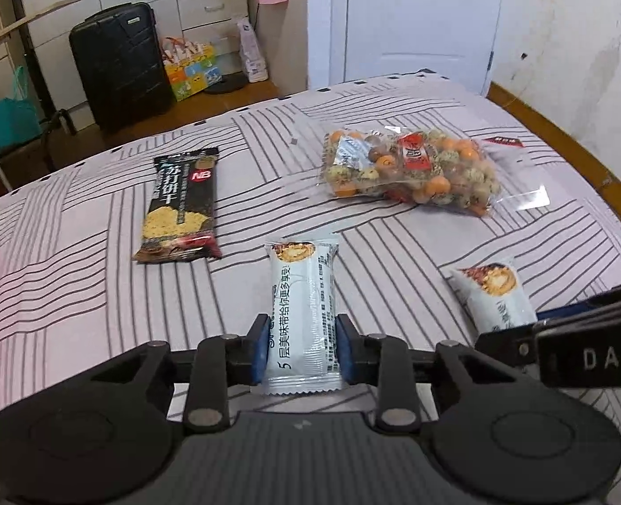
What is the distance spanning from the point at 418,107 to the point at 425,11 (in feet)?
3.519

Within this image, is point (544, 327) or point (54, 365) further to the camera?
point (54, 365)

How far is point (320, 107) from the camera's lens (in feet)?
1.194

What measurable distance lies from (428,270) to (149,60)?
1.408 m

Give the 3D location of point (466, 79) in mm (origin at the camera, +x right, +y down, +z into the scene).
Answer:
(765, -828, 1319)

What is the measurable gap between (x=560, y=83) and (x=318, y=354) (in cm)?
160.4

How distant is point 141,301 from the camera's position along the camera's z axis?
0.630 feet

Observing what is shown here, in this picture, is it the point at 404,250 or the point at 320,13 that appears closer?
the point at 404,250

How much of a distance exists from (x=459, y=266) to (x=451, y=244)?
0.019m

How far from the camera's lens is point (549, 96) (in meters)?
1.088

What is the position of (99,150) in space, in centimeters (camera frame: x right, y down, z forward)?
(-87.5, -42.0, 113.0)

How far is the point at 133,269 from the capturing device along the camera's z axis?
0.208 m

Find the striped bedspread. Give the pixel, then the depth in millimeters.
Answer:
(73,290), 198 millimeters

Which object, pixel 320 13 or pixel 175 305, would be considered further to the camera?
pixel 320 13

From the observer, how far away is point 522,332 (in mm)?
110

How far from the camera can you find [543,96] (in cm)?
112.1

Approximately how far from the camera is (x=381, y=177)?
235 mm

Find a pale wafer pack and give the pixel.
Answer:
(302, 312)

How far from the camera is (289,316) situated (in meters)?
0.149
